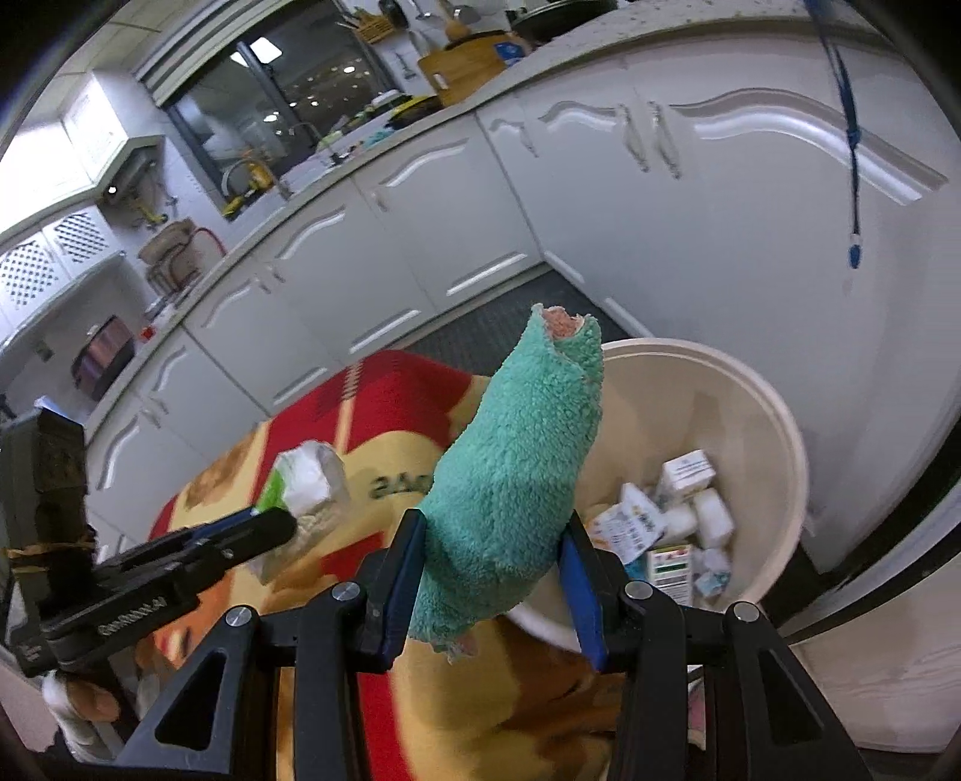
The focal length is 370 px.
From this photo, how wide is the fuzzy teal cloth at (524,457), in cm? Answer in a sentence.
Measured across, the fuzzy teal cloth at (524,457) comes to 4 centimetres.
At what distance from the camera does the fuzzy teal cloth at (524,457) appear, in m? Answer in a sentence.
Relative to the camera, the fuzzy teal cloth at (524,457) sits at a depth of 0.10 metres.
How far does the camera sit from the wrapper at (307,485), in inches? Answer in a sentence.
In camera coordinates, the wrapper at (307,485) has a depth of 6 inches.
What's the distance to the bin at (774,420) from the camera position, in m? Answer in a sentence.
Seen from the camera, the bin at (774,420) lies at a depth of 0.22 metres.
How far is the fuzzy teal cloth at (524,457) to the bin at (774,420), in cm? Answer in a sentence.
Measured point to point, the fuzzy teal cloth at (524,457) and the bin at (774,420) are 24 centimetres apart.
